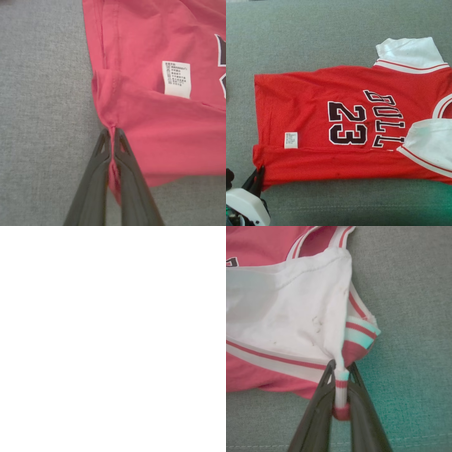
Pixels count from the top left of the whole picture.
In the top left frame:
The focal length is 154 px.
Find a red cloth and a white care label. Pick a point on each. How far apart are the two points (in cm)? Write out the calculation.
Red cloth: at (194, 135), depth ≈ 13.3 cm
White care label: at (176, 78), depth ≈ 13.0 cm
Gap in the image plane ≈ 5.2 cm
Depth gap = 13.3 − 13.0 = 0.3 cm
Straight-line distance = √(gap in the image plane² + depth gap²) = √(5.2² + 0.3²) = 5.2 cm
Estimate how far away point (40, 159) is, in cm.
10.8
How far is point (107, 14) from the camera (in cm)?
15.8
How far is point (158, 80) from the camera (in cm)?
13.9
